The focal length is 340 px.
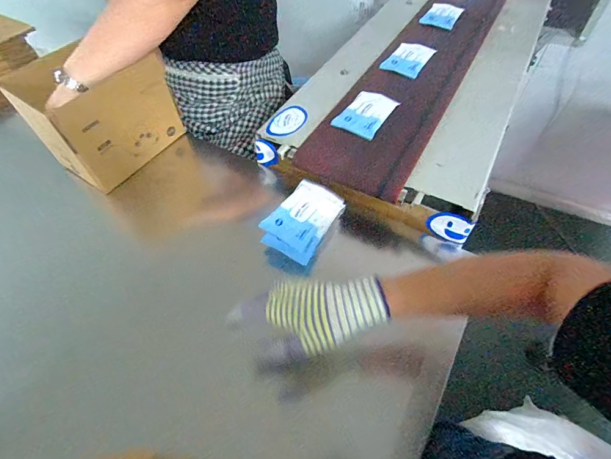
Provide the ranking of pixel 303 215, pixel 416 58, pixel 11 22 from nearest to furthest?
pixel 303 215 < pixel 416 58 < pixel 11 22

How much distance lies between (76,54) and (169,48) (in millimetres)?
336

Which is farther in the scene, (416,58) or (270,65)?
(270,65)

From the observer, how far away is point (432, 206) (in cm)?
58.4

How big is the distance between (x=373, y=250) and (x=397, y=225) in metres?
0.074

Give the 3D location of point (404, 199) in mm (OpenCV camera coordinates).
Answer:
(164, -49, 575)

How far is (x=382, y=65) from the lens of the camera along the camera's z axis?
84.0 cm

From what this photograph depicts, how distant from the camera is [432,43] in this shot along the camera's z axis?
3.201ft

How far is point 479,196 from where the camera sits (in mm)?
606

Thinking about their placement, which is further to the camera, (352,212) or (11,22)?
(11,22)

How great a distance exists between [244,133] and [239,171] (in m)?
0.123

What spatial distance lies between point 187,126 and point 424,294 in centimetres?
71.9

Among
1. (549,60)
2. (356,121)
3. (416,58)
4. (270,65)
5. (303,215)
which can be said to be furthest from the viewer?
(549,60)

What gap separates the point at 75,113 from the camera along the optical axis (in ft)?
1.941

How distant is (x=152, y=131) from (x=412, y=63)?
619 mm

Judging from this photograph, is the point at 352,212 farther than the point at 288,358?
Yes

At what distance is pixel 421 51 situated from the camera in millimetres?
875

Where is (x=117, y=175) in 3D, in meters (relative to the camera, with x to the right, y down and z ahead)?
(-0.387, -0.111, 0.710)

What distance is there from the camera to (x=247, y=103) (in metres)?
0.921

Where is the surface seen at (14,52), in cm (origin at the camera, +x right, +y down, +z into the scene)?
(-86.6, -52.6, 102.6)

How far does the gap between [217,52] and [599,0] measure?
160.4 centimetres

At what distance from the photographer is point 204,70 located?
2.913ft

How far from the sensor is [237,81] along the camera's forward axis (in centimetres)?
91.8
